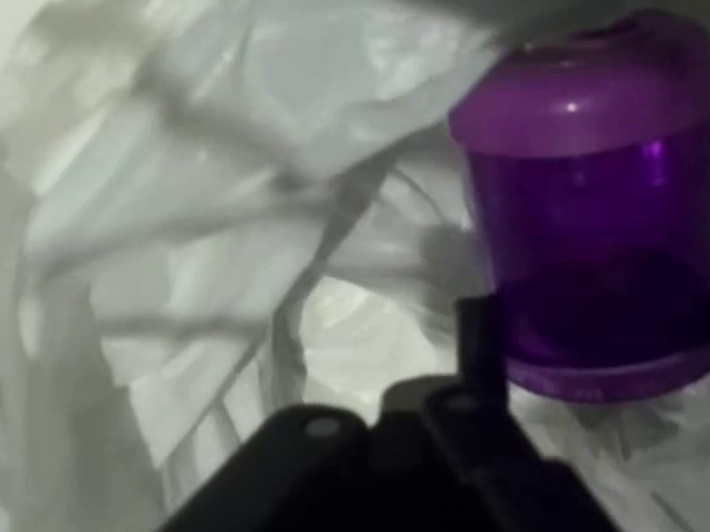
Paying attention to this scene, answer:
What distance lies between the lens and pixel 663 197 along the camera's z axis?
142 mm

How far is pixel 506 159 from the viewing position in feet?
0.48

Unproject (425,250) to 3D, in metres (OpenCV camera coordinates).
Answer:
(0.015, -0.003, 0.195)

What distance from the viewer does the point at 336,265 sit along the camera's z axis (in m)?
0.20

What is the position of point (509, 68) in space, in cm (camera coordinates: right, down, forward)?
(2.4, -3.1, 13.9)

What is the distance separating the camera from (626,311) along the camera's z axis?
0.15m

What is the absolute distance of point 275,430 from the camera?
119 mm

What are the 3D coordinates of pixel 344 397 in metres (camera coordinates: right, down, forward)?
(-0.002, 0.033, 0.230)

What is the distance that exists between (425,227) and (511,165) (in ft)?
0.16

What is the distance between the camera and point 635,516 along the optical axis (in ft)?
0.71

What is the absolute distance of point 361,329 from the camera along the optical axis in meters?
0.22

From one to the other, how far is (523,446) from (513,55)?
6.4cm

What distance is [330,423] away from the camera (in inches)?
4.67

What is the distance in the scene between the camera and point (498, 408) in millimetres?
124

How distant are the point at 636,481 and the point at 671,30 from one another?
0.12 m
